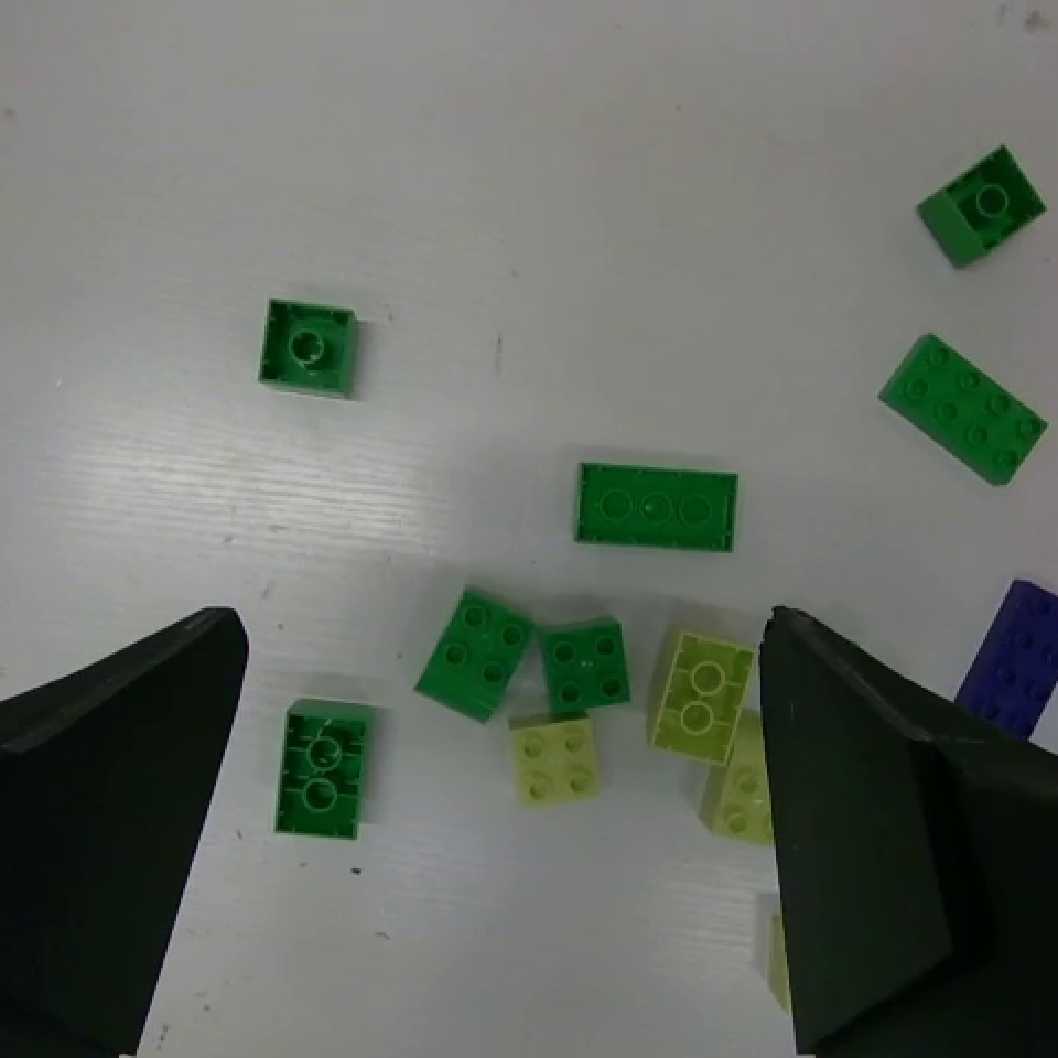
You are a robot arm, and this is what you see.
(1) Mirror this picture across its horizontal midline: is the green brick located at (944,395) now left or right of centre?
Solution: right
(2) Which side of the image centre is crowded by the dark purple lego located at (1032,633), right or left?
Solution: right
